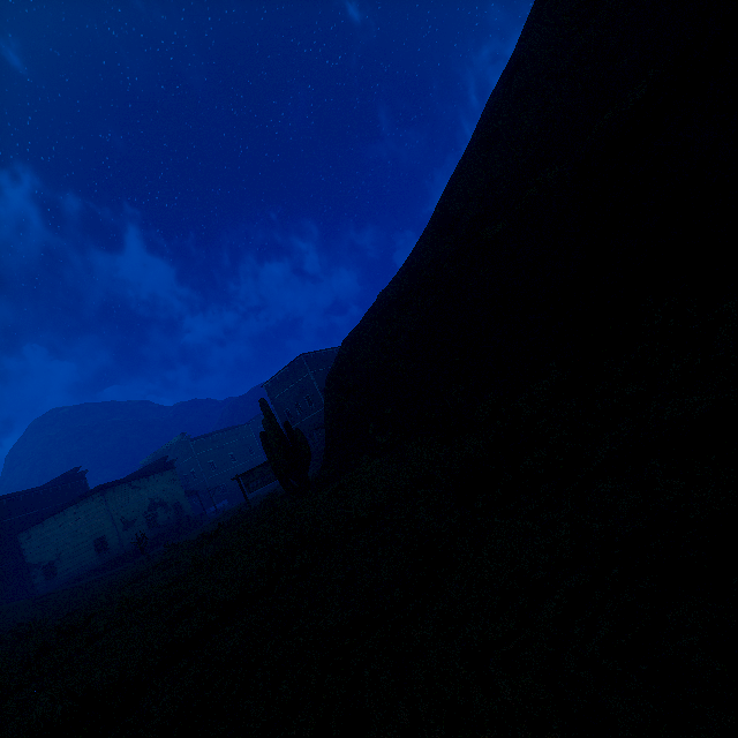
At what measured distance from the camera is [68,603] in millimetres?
20109

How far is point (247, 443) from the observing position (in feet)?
210

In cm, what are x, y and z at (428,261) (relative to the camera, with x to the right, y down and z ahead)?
(234, -424, 1452)

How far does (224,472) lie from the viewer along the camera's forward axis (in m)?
58.0

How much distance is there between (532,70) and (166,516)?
4608 cm

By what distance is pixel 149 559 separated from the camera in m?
22.8

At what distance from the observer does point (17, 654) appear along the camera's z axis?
35.3ft

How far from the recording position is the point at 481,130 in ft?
45.4

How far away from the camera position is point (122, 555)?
3316cm

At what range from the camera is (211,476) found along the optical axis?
56.0m

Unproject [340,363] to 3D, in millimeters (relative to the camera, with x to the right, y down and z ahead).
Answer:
(-1286, -236, 16797)

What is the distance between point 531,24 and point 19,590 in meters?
54.6

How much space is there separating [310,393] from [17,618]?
25.9 meters

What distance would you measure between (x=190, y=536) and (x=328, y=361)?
21.9 metres

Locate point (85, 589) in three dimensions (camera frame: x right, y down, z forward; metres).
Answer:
(-17.17, 13.39, 22.38)

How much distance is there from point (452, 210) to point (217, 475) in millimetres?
54926

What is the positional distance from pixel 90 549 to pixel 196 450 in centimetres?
2262

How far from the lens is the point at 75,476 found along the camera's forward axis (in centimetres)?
4578

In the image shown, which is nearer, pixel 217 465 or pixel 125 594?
pixel 125 594
